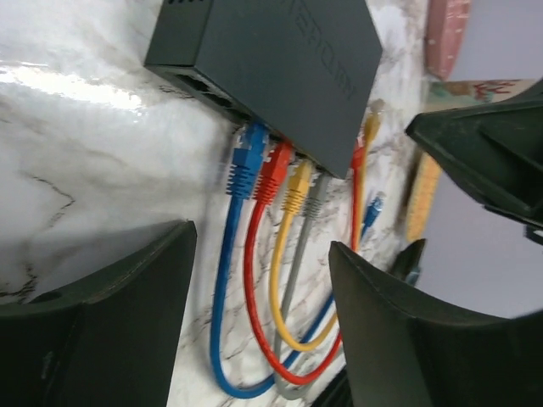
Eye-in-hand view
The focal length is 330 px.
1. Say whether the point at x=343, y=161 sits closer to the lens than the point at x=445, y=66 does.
yes
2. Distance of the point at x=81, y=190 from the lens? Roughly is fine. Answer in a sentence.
The image puts the point at x=81, y=190 at a depth of 11cm.
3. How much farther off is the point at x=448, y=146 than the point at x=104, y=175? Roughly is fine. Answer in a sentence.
From the camera, the point at x=448, y=146 is more distant than the point at x=104, y=175 by 6cm.
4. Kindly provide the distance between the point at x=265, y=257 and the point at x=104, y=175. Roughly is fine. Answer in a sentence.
The direct distance between the point at x=265, y=257 and the point at x=104, y=175 works out to 13cm.
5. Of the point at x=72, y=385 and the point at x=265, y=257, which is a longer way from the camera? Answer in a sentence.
Of the point at x=72, y=385 and the point at x=265, y=257, the more remote from the camera is the point at x=265, y=257.
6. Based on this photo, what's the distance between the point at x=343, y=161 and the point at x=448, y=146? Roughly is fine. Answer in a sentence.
The segment joining the point at x=343, y=161 and the point at x=448, y=146 has a length of 7cm.
